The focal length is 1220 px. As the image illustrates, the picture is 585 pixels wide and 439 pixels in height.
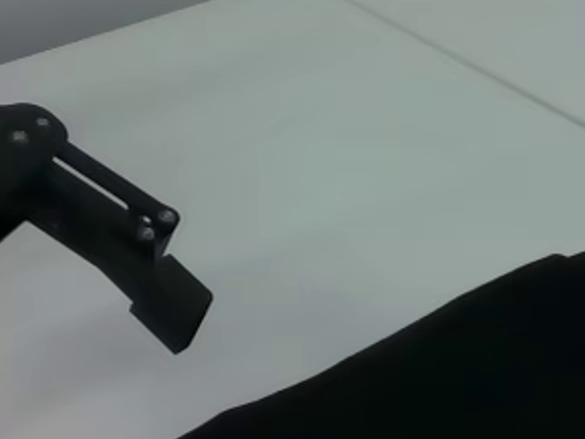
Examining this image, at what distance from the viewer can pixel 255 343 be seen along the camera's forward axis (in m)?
0.474

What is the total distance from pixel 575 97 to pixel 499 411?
9.42 inches

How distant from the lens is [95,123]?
0.664 m

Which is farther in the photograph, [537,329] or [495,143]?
[495,143]

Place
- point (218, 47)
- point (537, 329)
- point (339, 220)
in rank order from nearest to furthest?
1. point (537, 329)
2. point (339, 220)
3. point (218, 47)

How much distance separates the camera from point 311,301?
492 millimetres

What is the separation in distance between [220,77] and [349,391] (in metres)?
0.298

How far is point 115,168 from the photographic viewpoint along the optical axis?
61.6 centimetres

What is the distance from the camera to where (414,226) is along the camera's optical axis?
1.734ft

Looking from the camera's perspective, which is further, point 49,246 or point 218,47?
point 218,47

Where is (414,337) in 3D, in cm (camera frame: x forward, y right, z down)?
(45.5, 4.5, 4.4)

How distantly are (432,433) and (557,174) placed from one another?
17.8 centimetres

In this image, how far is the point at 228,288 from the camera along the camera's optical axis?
1.672 feet

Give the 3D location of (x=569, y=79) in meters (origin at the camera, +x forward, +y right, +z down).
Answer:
(0.623, 0.143, -0.072)

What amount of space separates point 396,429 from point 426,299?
0.079 metres

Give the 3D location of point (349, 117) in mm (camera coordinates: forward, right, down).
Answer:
(626, 30, -52)

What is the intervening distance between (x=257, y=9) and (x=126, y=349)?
1.122 feet

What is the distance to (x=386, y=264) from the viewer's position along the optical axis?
50.6cm

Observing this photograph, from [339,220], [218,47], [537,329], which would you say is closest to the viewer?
[537,329]

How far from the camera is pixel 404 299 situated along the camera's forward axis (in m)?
0.484

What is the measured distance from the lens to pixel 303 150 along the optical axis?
1.979ft

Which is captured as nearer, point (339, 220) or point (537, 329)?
point (537, 329)

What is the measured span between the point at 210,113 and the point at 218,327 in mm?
193
